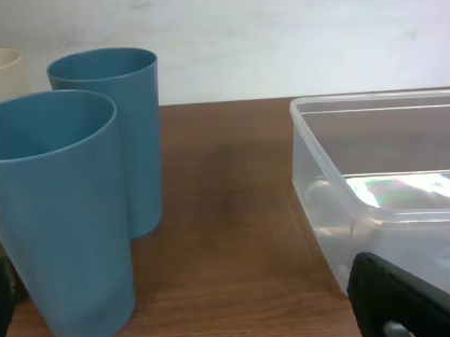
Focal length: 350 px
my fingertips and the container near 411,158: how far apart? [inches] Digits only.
15.6
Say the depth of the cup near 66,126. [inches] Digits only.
10.0
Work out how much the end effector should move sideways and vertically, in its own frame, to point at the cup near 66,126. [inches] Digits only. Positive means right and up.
[-3.4, -1.0]
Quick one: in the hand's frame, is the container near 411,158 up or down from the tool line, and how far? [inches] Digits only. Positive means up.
-4.4
